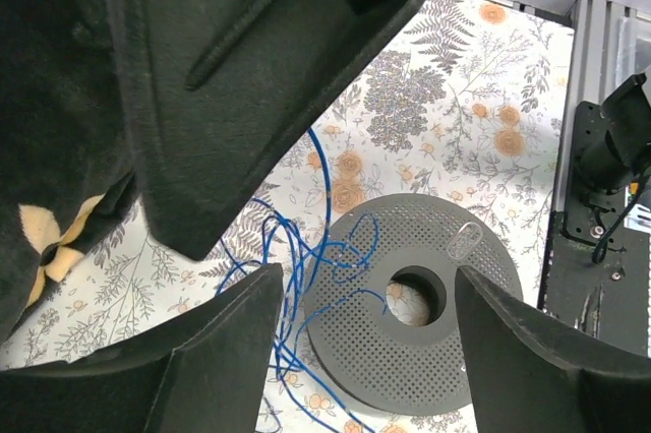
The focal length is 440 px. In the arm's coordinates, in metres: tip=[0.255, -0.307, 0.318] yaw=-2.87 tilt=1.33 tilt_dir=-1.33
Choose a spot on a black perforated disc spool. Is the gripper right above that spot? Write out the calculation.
Black perforated disc spool: pixel (393, 362)
Where the gripper would land: (338, 363)
Gap right in the image ≈ 0.045 m
Gap up in the image ≈ 0.002 m
Image right, in the arm's axes = (cos(yaw), sin(yaw)) = (cos(-2.87), sin(-2.87)) = (-0.963, -0.268)
Image up, in the arm's axes = (-sin(yaw), cos(yaw)) = (0.268, -0.963)
Move = gap right × image right + gap up × image up = 0.045 × (-0.963, -0.268) + 0.002 × (0.268, -0.963) = (-0.043, -0.014) m
New position = tip + move = (0.255, -0.307) + (-0.043, -0.014) = (0.212, -0.321) m
Length of the move = √((-0.043)² + (-0.014)²) = 0.045 m
Lined up (within 0.02 m)? 0.045 ≥ 0.02, so no
